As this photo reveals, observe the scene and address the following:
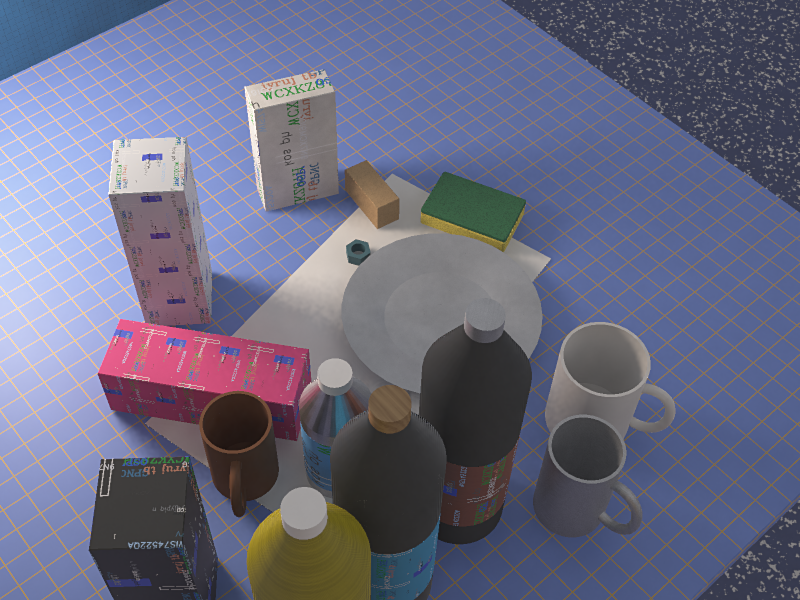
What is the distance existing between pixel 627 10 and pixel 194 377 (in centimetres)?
223.8

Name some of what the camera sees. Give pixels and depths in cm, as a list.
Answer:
- bottle [475,417]: 82.9 cm
- plate [431,300]: 118.1 cm

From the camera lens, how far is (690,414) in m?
1.108

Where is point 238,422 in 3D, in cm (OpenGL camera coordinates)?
(-15.6, -11.9, -103.8)

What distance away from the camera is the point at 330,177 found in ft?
4.106

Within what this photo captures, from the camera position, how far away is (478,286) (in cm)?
119.4

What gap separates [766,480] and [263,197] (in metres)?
0.627

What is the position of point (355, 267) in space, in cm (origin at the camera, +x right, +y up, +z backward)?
(-5.0, 3.7, -121.1)

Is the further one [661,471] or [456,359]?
[661,471]

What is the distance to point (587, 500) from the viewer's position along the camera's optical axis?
96.0cm

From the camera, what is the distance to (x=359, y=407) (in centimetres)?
94.4

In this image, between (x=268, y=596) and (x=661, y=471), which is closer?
(x=268, y=596)

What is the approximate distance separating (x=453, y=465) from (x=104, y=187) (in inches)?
24.17

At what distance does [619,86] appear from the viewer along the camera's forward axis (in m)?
1.404

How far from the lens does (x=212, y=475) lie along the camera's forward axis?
1.024 metres

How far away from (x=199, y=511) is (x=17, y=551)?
22.9cm

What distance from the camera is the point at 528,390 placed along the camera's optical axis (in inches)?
33.31

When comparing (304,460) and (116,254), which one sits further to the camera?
(116,254)
